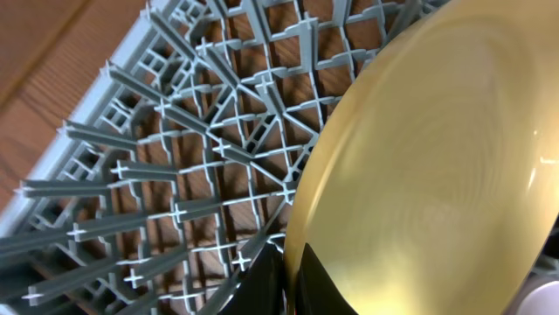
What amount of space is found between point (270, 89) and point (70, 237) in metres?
0.237

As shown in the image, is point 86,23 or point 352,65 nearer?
point 352,65

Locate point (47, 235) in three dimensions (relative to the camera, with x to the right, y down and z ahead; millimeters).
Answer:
(-207, 69, 247)

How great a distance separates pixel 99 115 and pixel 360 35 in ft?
0.895

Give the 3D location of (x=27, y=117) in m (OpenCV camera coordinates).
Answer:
(-0.284, -0.045, 0.313)

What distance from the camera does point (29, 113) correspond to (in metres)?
0.313

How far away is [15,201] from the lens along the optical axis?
0.900ft

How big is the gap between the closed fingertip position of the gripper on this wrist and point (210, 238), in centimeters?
19.3

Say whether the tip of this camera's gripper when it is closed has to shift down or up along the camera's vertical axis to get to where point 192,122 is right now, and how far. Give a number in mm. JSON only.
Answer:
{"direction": "up", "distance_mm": 65}

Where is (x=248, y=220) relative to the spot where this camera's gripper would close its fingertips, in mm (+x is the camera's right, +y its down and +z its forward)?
(-31, 25, 175)

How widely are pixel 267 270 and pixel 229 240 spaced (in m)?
0.210

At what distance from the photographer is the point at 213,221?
0.894ft

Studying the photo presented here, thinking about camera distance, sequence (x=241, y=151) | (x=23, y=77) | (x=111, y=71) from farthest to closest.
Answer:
(x=23, y=77) → (x=241, y=151) → (x=111, y=71)

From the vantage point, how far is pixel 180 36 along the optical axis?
244mm

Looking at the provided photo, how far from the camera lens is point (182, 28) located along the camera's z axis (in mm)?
294

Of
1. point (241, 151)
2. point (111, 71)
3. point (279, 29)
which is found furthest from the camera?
point (279, 29)

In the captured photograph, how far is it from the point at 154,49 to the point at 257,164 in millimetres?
161

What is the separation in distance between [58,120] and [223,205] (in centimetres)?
21.3

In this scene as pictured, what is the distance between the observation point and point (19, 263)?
0.863ft

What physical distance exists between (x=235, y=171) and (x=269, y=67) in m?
0.104

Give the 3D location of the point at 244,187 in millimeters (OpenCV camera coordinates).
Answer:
(-36, 29, 273)

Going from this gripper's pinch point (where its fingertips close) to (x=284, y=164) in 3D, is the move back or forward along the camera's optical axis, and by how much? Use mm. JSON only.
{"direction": "forward", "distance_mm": 174}

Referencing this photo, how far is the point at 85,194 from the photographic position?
9.97 inches

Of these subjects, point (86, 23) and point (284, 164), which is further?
point (86, 23)

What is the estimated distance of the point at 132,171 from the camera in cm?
20.9

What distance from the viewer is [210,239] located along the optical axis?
0.888 ft

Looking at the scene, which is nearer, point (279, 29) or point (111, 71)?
point (111, 71)
